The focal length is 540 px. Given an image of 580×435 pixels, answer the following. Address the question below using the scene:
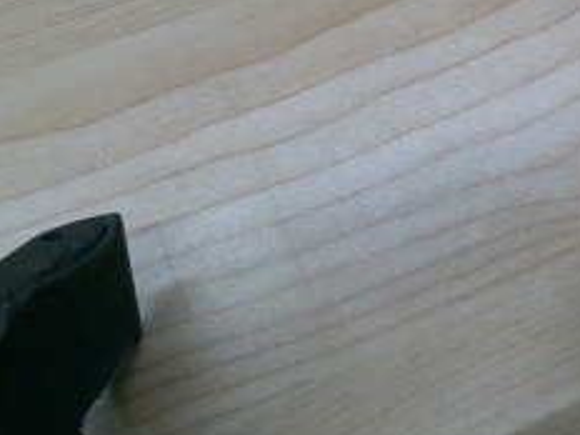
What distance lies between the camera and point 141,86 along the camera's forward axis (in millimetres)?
118

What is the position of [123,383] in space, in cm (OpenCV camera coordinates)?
(-2.7, 2.8, 9.2)

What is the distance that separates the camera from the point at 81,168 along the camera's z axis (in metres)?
0.111

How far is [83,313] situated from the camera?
0.074 metres

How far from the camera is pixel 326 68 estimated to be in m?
0.116

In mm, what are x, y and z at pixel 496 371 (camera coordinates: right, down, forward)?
(35, 26, 87)

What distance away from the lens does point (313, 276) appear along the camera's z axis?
9.7cm

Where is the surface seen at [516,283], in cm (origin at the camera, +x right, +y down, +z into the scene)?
(4.1, 1.2, 9.3)

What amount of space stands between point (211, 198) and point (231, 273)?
1.6 cm

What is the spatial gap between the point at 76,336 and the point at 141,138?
0.167ft

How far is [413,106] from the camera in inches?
4.36

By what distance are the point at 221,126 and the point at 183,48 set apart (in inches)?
0.85

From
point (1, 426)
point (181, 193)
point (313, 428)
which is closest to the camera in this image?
point (1, 426)

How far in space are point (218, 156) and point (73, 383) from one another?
52 millimetres

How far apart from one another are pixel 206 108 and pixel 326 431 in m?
0.067

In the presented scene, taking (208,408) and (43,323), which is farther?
(208,408)

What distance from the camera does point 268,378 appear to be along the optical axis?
0.090 m

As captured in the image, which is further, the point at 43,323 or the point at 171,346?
the point at 171,346

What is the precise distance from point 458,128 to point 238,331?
0.193 ft

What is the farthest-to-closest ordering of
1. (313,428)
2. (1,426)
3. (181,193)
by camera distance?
(181,193), (313,428), (1,426)

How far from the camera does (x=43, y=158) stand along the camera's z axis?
0.112 metres

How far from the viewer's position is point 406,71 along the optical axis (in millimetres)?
114
